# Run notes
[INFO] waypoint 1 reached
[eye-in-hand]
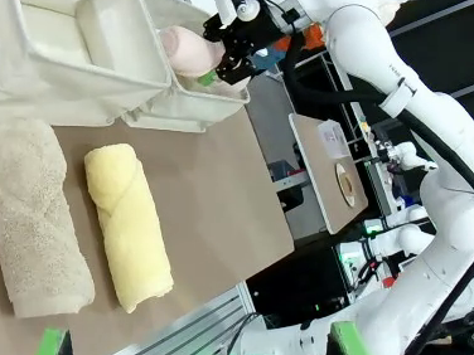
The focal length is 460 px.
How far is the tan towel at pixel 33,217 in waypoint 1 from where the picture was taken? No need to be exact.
~0.43 m

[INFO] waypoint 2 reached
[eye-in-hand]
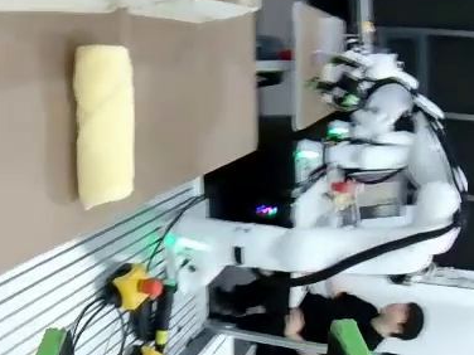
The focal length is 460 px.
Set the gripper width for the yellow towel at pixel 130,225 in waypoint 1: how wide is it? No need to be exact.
~0.08 m

